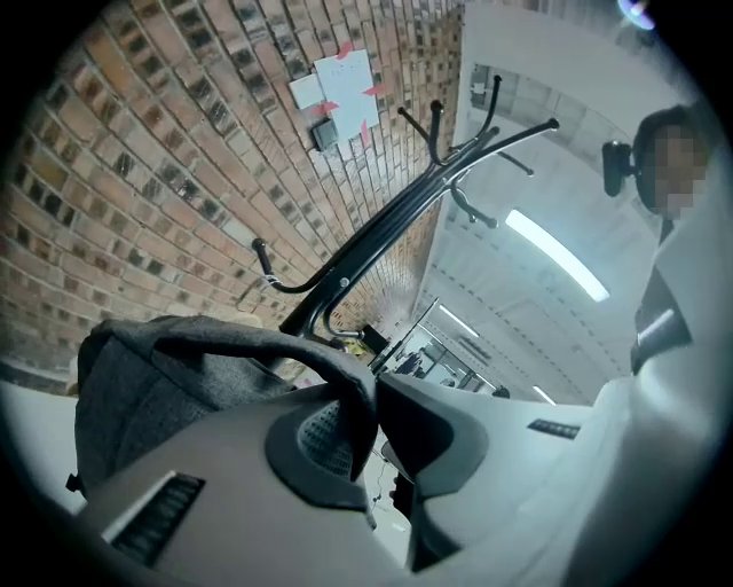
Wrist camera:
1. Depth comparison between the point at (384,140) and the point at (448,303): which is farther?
The point at (448,303)
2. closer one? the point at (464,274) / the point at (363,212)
The point at (363,212)
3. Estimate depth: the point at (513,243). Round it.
About 5 ft
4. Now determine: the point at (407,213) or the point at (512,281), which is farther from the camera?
The point at (512,281)
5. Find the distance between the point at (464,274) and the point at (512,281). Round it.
About 3 ft
